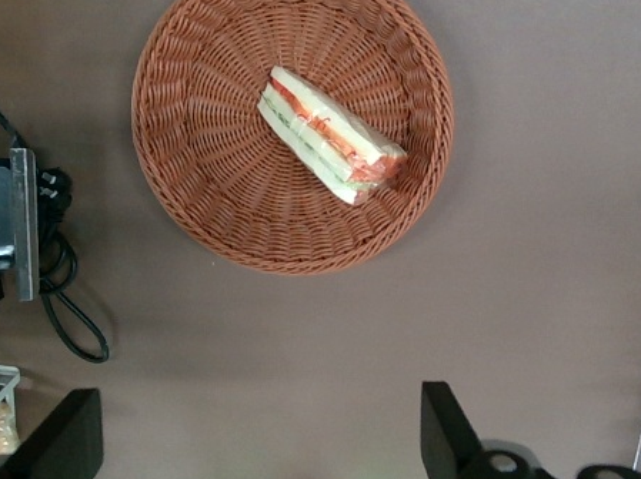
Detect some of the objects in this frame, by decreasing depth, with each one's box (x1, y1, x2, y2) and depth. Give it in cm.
1. plastic-wrapped bread: [270, 66, 407, 184], 45.0 cm
2. wrapped sandwich: [258, 67, 407, 204], 45.0 cm

